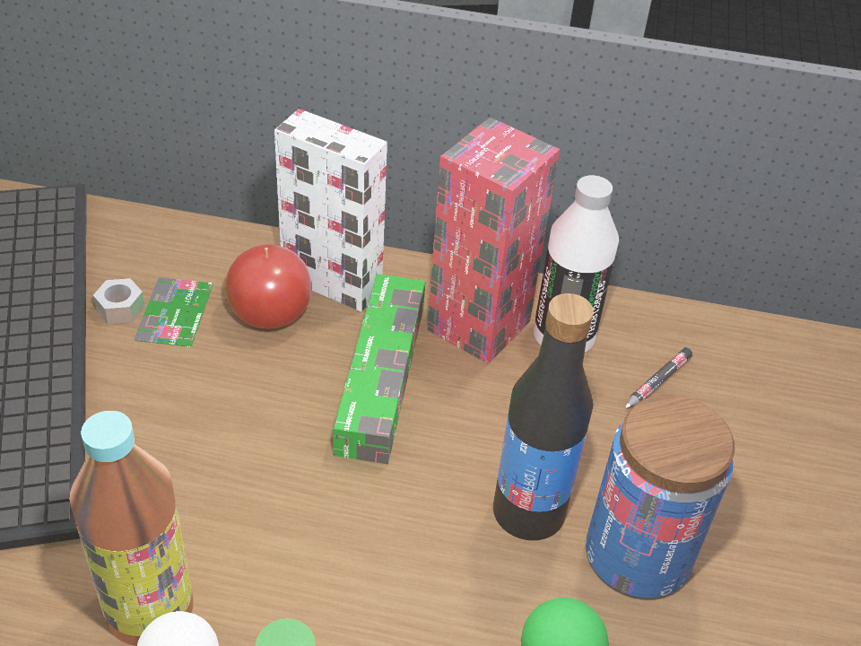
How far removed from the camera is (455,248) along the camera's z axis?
945mm

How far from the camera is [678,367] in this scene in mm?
1011

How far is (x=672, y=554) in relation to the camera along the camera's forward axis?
79.7cm

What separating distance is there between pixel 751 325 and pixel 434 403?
330 millimetres

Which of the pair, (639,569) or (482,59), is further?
(482,59)

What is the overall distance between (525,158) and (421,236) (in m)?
0.59

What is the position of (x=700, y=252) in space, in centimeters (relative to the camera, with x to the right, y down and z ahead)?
(34.7, -9.0, 140.6)

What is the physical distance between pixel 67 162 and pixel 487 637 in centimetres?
99.5

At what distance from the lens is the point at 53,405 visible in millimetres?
924

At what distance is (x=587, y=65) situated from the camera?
125.1 cm

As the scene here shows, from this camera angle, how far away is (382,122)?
136.2 cm

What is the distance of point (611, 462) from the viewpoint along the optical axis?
0.79 m

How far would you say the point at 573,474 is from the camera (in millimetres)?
832

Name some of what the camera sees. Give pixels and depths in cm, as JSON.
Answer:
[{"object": "pen", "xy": [660, 377], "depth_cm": 99.6}, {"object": "nut", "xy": [118, 293], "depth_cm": 103.4}]

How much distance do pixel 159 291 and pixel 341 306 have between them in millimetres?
175

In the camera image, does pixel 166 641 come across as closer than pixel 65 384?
Yes

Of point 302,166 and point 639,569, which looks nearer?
point 639,569

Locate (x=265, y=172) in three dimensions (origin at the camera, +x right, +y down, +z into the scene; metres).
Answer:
(-0.219, -0.200, 1.455)
